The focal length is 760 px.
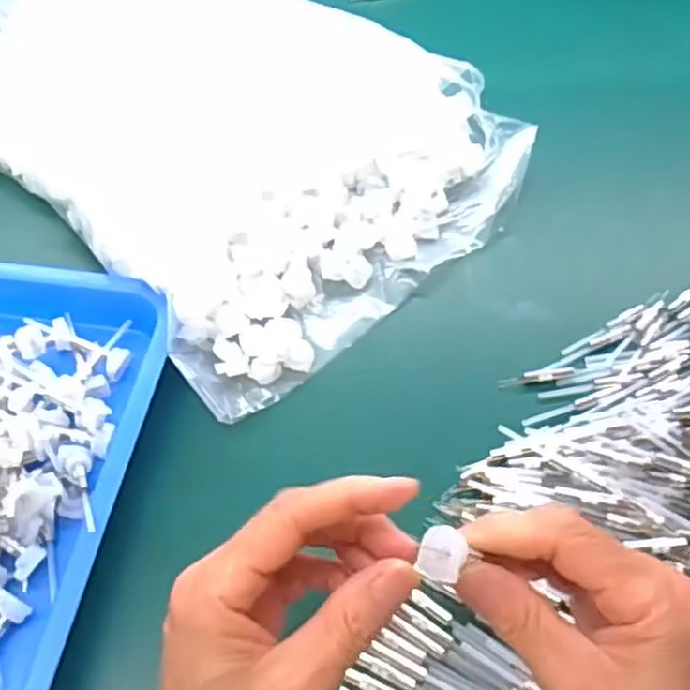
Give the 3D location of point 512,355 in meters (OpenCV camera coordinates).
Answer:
(0.102, 0.007, 0.467)

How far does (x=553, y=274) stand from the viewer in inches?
19.52

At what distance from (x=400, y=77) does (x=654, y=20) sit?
0.365 meters

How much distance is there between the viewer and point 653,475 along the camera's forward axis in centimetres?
38.8

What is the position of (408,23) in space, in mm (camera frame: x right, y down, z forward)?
(62, -314, 750)

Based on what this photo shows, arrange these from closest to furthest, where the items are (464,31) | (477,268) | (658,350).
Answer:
(658,350)
(477,268)
(464,31)

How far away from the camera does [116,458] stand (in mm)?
381

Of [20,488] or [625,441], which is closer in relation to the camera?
[20,488]

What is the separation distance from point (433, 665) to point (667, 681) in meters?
0.123

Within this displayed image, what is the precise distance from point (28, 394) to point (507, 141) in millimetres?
354

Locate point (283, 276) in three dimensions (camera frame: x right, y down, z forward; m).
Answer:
(-0.039, -0.043, 0.475)

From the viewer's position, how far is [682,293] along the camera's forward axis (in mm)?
474

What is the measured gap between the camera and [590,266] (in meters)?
0.500

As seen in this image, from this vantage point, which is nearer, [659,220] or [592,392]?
[592,392]

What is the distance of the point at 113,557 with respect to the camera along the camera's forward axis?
1.216 ft

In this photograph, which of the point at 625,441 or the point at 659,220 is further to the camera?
the point at 659,220

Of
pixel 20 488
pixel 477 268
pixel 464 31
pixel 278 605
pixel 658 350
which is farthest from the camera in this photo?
pixel 464 31

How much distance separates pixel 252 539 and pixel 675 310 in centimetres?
32.2

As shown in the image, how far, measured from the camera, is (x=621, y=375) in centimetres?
43.3

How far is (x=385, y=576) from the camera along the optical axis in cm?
25.6

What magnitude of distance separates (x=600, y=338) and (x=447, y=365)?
0.295ft

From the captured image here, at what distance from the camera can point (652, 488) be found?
1.260 ft

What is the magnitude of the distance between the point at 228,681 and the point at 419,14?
2.259 ft
